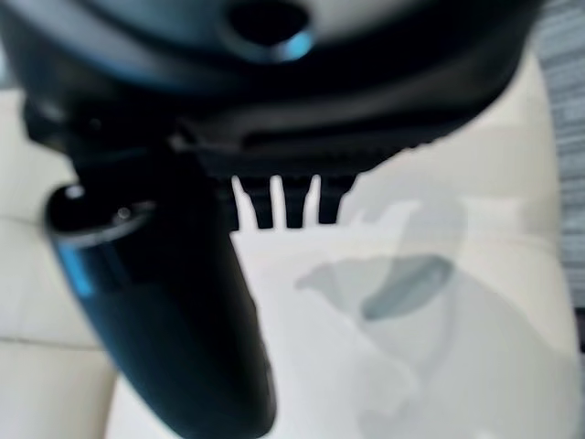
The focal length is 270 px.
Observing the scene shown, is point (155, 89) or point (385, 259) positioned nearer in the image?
point (155, 89)

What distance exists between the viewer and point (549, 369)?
15.9 cm

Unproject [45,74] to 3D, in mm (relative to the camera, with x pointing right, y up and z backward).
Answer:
(-39, 25, -44)

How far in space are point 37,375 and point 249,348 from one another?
0.595 m

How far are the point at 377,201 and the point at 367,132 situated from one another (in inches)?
7.99

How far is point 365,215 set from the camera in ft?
0.840

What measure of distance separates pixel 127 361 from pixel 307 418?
24.5 cm

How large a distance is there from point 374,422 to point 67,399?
0.515m

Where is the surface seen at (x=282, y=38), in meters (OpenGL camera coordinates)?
(-0.001, 0.029, -0.042)

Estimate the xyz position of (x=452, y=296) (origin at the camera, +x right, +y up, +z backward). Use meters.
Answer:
(0.114, -0.049, -0.197)

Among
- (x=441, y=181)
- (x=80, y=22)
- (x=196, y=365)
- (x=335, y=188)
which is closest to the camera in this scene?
(x=80, y=22)

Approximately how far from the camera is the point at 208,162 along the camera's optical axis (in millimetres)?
65

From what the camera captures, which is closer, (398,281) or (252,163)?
(252,163)

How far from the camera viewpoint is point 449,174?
216 mm

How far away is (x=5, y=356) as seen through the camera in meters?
0.440

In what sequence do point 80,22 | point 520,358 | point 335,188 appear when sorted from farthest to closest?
point 520,358
point 335,188
point 80,22

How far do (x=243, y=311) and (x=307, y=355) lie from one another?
224mm

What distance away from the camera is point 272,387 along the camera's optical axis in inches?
3.27

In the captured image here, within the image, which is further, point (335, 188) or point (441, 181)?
point (441, 181)

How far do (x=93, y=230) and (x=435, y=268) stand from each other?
8.51 inches

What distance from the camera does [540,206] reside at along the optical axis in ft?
0.595

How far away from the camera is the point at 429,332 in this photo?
201mm

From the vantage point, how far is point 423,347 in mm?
201
